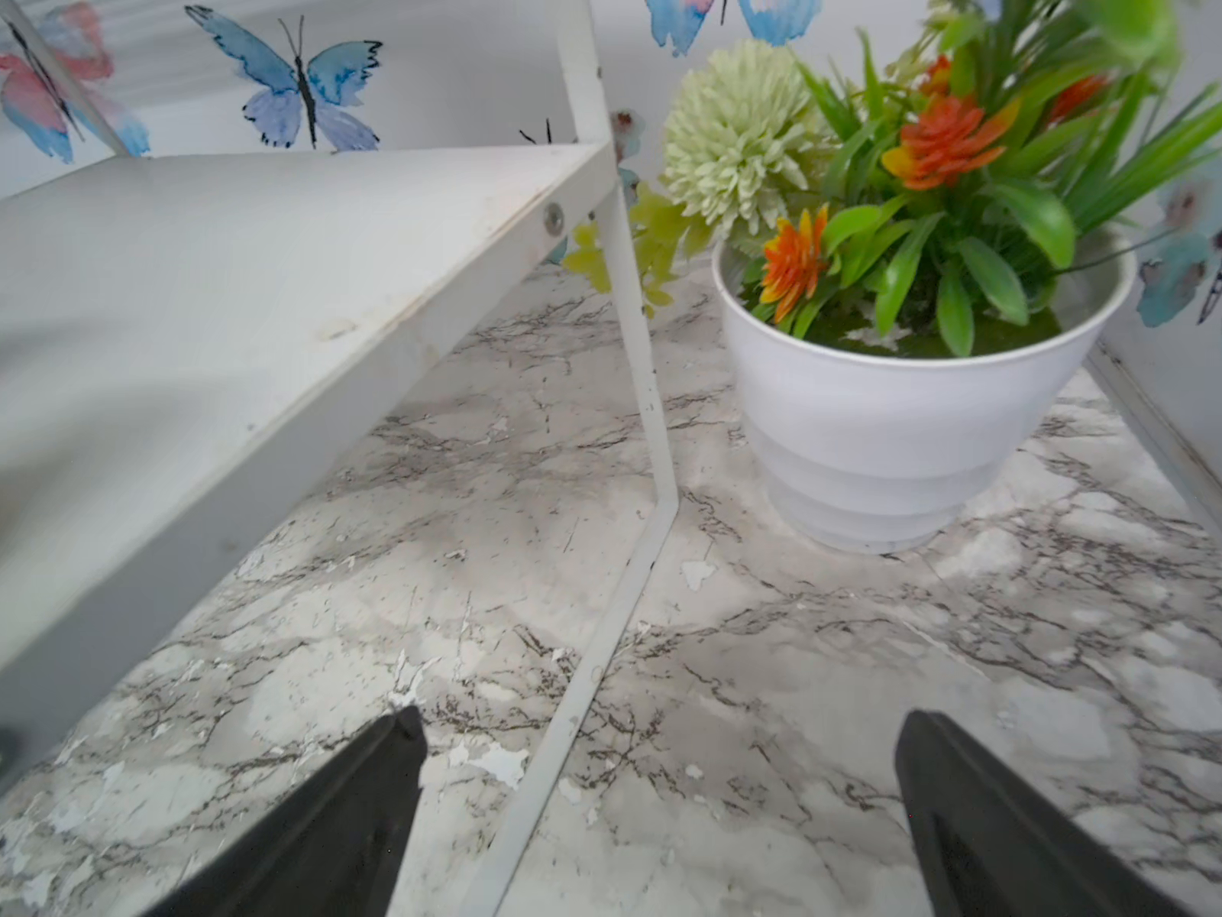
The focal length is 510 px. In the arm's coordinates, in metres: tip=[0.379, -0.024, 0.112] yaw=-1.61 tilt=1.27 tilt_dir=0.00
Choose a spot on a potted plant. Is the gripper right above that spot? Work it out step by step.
Potted plant: pixel (900, 397)
Spot straight below the gripper: (692, 869)
Gap right in the image ≈ 0.073 m
Gap up in the image ≈ 0.085 m
Image right, in the arm's axes = (cos(yaw), sin(yaw)) = (cos(-1.61), sin(-1.61)) = (-0.039, -0.999)
Image up, in the arm's axes = (-sin(yaw), cos(yaw)) = (0.999, -0.039)
Move = gap right × image right + gap up × image up = 0.073 × (-0.039, -0.999) + 0.085 × (0.999, -0.039) = (0.082, -0.076) m
New position = tip + move = (0.379, -0.024) + (0.082, -0.076) = (0.461, -0.100) m
Distance to move = √(0.082² + (-0.076)²) = 0.112 m
Lined up (within 0.02 m)? 0.112 ≥ 0.02, so no
